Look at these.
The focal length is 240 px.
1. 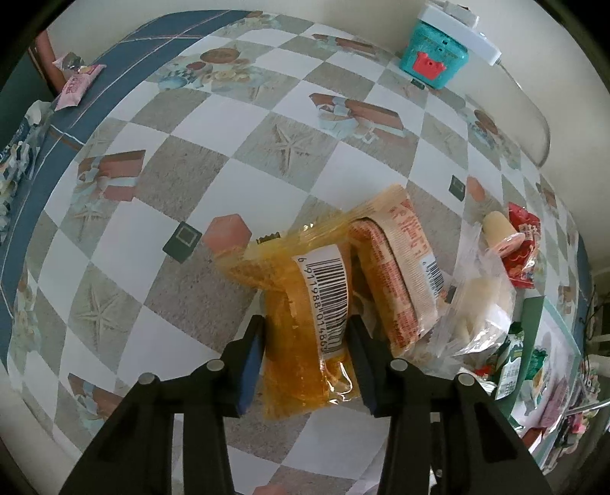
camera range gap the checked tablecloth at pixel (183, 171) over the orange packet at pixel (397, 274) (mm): 26
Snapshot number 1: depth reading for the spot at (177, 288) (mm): 135
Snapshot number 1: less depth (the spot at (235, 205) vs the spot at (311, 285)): spot at (311, 285)
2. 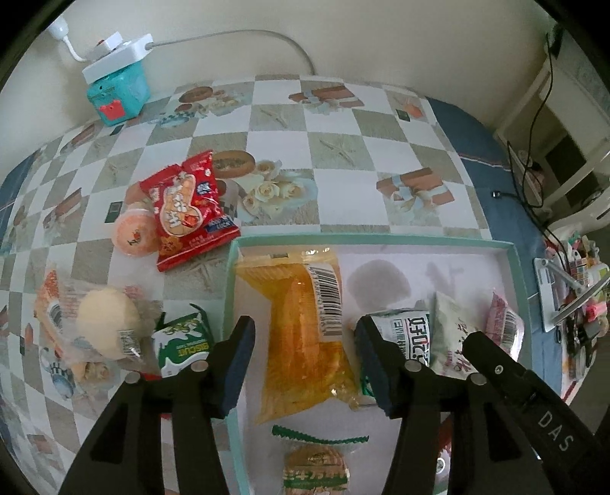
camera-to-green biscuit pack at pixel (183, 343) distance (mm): 131
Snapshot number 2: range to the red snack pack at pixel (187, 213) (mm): 158
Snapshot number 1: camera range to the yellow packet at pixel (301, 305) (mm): 96
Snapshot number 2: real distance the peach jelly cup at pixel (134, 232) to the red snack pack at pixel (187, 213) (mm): 51
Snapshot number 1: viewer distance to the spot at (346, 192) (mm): 165
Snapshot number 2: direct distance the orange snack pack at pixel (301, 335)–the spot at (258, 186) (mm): 145
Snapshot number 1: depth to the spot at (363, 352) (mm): 84
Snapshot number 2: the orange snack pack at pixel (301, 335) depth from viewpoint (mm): 117
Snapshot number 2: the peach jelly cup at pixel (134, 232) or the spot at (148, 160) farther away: spot at (148, 160)
